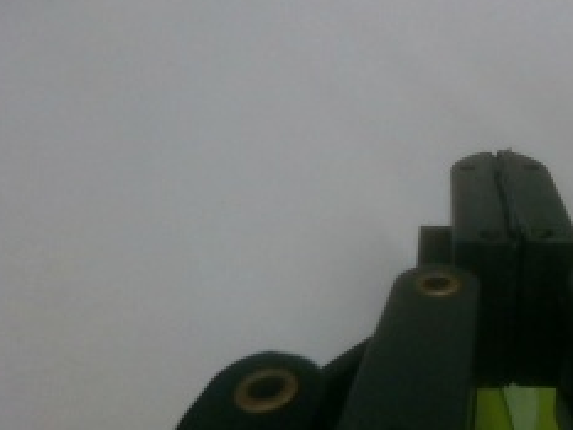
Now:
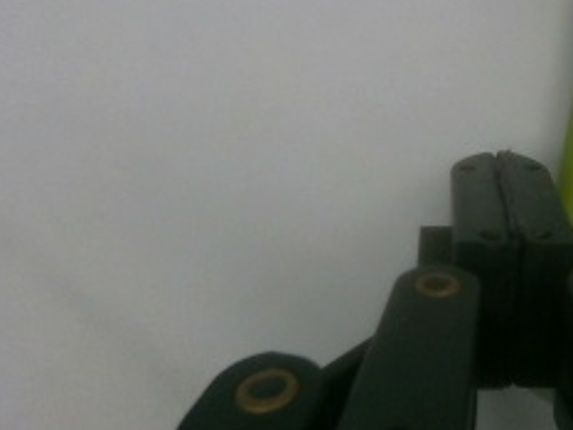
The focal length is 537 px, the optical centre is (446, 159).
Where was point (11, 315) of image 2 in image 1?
out of view
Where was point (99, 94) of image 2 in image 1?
[291, 312]
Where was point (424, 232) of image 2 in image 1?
on the gripper
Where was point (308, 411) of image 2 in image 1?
on the gripper
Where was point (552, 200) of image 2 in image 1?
on the gripper
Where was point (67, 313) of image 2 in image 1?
out of view
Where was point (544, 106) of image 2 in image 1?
out of view
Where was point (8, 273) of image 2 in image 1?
out of view
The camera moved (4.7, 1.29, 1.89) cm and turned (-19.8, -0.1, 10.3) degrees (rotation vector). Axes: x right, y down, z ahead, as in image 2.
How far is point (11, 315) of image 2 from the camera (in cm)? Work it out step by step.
Same point in image 1: out of view, so can't triangulate
Estimated depth ≈ 11.8 cm
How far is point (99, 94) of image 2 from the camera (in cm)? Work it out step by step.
Same point in image 1: (291, 312)
Lens distortion: small
With the camera's turn undone = (291, 312) rotated by (19.8, 0.1, -10.3) degrees = (311, 147)
Disparity in x = 311 − 99 = 212 px
Pixels from centre = 311 − 446 = -135 px
Depth = (focal length × move right − pixels from centre × move ahead) ÷ disparity = (537 × 4.7 − (-135) × 1.89) ÷ 212 = (2523.9 − (-255.15)) ÷ 212 = 2779.05 ÷ 212 = 13.1 cm
